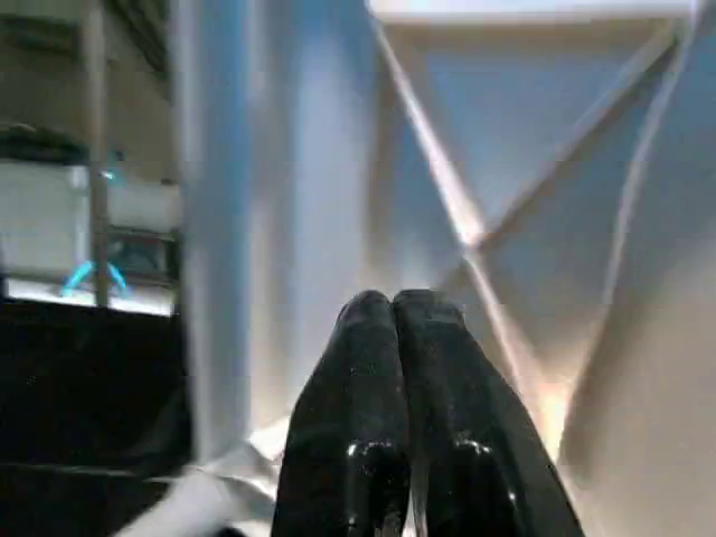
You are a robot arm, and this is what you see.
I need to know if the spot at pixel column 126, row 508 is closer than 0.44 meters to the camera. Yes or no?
yes
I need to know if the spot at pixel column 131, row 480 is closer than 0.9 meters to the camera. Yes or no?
yes
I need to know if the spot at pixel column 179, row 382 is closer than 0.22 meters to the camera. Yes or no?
no
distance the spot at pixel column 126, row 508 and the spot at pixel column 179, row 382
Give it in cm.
17.6
